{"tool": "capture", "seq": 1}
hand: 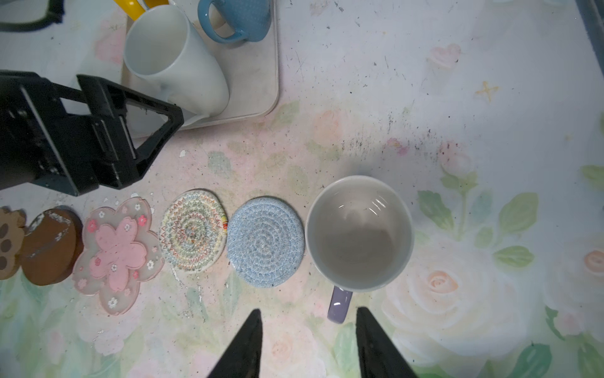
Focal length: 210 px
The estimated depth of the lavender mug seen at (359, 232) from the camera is 262 mm.
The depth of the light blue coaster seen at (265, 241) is 276 mm.
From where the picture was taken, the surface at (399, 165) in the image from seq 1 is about 267 mm away.
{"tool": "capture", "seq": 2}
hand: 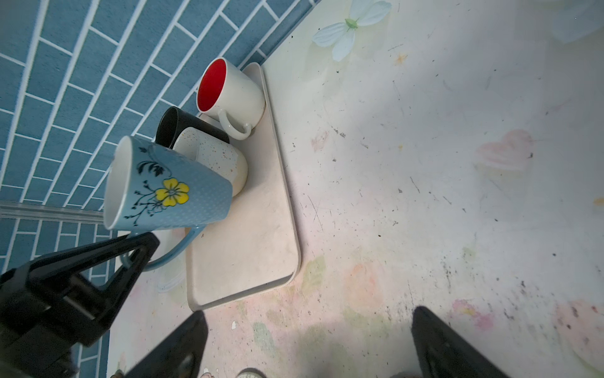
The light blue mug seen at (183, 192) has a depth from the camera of 209 mm.
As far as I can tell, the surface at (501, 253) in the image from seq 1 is 234 mm from the camera.
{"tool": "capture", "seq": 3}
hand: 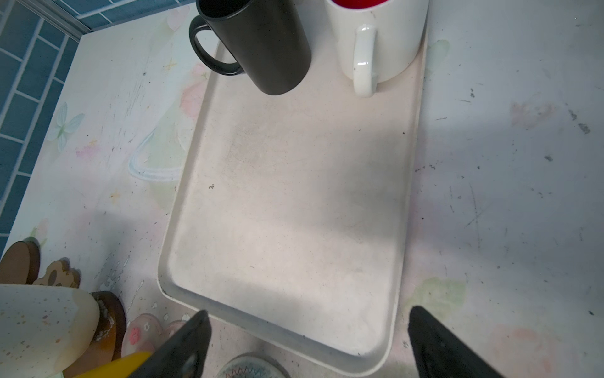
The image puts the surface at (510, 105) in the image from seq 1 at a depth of 255 mm.
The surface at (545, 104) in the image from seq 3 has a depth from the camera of 178 mm.
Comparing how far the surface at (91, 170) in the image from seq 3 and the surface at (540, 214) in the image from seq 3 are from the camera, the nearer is the surface at (540, 214) in the image from seq 3.
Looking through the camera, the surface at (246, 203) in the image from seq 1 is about 288 mm away.
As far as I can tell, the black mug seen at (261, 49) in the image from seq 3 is 203 mm from the camera.
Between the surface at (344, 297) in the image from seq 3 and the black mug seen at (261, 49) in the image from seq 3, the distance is 232 mm.
